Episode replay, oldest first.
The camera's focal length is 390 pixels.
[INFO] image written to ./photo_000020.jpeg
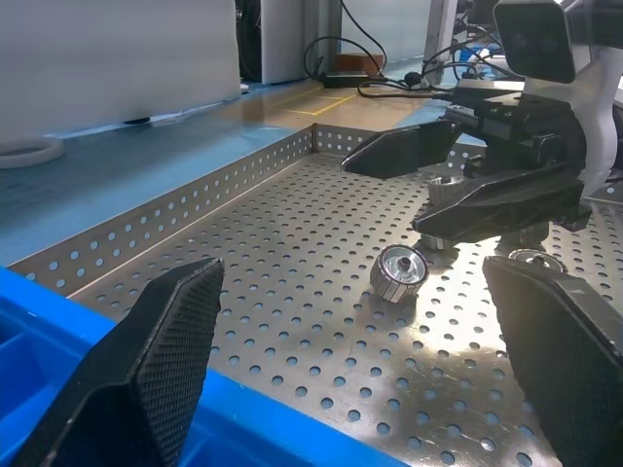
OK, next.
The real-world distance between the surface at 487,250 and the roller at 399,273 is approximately 10.3 cm.
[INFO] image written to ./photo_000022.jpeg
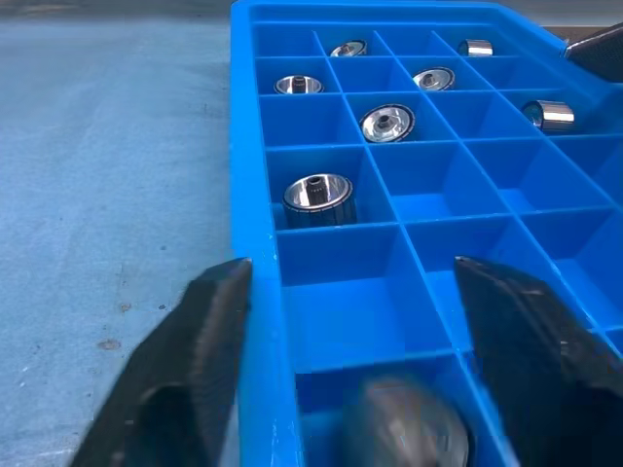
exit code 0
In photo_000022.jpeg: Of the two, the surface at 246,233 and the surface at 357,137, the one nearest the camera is the surface at 246,233.
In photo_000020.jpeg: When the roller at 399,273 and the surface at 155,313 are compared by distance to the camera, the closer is the surface at 155,313.
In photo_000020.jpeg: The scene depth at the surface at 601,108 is 18.9 cm.
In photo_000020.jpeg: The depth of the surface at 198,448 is 13.2 cm.
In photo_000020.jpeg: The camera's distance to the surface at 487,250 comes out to 31.3 cm.
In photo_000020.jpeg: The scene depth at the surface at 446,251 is 31.4 cm.
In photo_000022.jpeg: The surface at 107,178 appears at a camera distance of 23.3 cm.
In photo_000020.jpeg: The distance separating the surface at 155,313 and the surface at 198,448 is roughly 8.6 cm.
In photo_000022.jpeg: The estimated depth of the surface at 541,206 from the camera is 21.1 cm.
